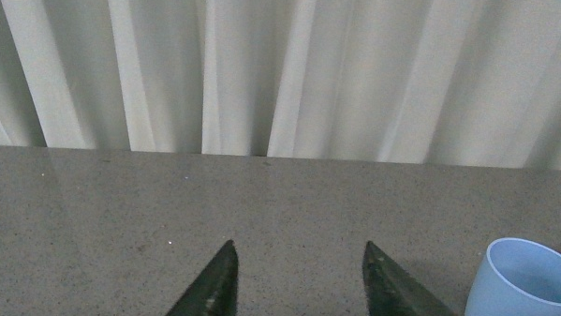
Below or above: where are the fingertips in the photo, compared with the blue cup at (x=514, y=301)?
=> above
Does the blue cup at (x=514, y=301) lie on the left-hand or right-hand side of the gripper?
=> right
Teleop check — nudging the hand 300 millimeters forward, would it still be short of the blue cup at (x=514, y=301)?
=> nope
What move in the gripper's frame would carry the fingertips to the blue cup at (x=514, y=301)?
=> right 198 millimeters, down 171 millimeters, forward 133 millimeters
